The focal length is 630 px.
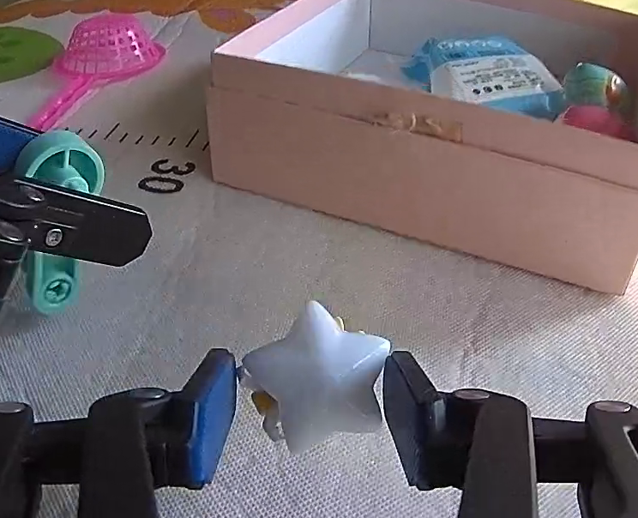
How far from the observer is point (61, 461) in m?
0.083

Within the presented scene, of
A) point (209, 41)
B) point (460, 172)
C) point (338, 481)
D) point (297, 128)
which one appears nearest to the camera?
point (338, 481)

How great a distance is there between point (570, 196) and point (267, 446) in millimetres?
143

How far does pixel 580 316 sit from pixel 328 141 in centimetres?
12.5

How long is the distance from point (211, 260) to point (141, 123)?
5.34 inches

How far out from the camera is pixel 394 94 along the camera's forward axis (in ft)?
0.784

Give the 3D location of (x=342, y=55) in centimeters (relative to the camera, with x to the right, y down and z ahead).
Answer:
(1.6, -13.2, 40.2)

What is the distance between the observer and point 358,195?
0.897ft

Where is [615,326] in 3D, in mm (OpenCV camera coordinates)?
(118, 28, 235)

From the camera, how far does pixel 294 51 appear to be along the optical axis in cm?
33.6

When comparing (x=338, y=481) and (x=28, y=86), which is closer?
(x=338, y=481)

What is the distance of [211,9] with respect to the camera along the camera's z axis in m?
0.511

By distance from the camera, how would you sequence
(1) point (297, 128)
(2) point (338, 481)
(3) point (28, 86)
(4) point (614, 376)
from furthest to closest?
(3) point (28, 86) → (1) point (297, 128) → (4) point (614, 376) → (2) point (338, 481)

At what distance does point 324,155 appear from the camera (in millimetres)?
268

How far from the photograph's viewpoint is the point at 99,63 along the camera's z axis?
0.397m

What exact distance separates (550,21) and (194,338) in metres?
0.296

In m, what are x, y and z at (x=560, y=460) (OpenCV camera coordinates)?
(0.035, 0.030, 0.086)

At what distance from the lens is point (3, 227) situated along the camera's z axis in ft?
0.357

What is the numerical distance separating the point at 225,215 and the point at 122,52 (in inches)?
7.35

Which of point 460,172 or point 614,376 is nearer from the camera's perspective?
point 614,376

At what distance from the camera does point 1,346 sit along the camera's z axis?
0.221 meters

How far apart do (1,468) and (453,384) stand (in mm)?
170

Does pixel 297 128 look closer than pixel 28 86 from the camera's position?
Yes
